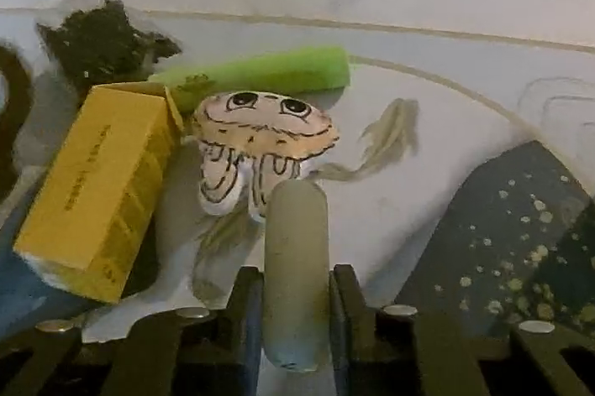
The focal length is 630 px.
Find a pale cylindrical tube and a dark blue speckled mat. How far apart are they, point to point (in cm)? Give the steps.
Pale cylindrical tube: pixel (297, 270), depth ≈ 12.0 cm
Dark blue speckled mat: pixel (519, 237), depth ≈ 20.8 cm
Gap across the image ≈ 7.8 cm
Depth gap = 20.8 - 12.0 = 8.8 cm
Distance = √(gap across the image² + depth gap²) = √(7.8² + 8.8²) = 11.8 cm
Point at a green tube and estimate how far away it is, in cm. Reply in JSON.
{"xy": [267, 73], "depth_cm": 24.1}
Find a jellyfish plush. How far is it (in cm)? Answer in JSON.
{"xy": [259, 140], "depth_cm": 20.4}
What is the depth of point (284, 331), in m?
0.116
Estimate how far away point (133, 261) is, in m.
0.206
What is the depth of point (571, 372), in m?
0.071
